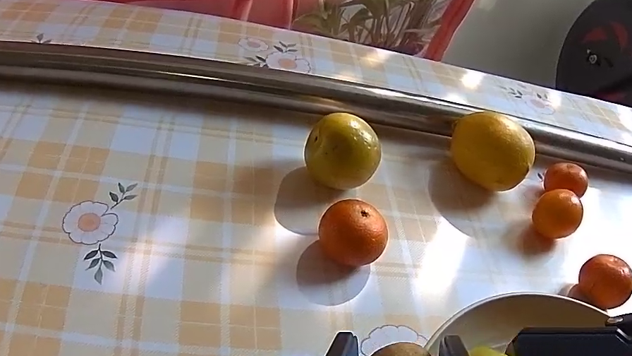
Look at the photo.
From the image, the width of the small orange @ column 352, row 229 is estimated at 3.7 cm.
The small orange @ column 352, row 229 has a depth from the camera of 27.6 cm.
